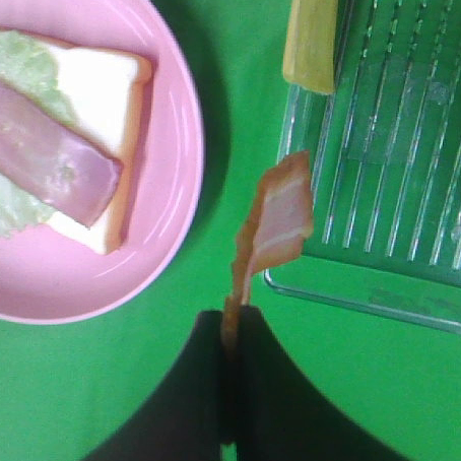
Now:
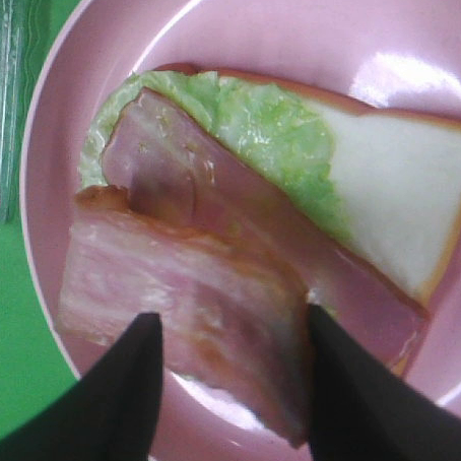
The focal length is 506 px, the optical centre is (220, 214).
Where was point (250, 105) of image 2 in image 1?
[1, 44]
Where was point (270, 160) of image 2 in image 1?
[20, 80]
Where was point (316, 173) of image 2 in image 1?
[49, 86]
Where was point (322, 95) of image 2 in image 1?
[50, 39]
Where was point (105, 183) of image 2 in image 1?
out of view
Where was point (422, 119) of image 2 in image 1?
[103, 49]
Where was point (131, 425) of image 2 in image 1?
on the gripper
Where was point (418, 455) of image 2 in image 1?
on the gripper
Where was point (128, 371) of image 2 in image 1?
on the gripper
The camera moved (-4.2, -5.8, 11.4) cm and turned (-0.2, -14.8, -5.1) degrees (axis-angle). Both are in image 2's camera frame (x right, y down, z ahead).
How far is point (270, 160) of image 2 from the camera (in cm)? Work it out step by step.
Same point in image 1: (20, 80)
Lens distortion: small
With the camera's turn undone = (20, 80) rotated by (0.2, 14.8, 5.1) degrees = (171, 76)
Shift in x = 171 - 270 = -99 px
Pixels from centre = 171 - 220 = -49 px
Depth = (focal length · move right - pixels from centre · move ahead) / shift = (506 · (-4.2) - (-49) · 11.4) / (-99) = (-2125.2 - (-558.6)) / (-99) = -1566.6 / (-99) = 15.8 cm
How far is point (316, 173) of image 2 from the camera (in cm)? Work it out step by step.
Same point in image 1: (49, 86)
Lens distortion: small
With the camera's turn undone = (49, 86) rotated by (0.2, 14.8, 5.1) degrees = (197, 82)
Shift in x = 197 - 316 = -119 px
Pixels from centre = 197 - 220 = -23 px
Depth = (focal length · move right - pixels from centre · move ahead) / shift = (506 · (-4.2) - (-23) · 11.4) / (-119) = (-2125.2 - (-262.2)) / (-119) = -1863 / (-119) = 15.7 cm
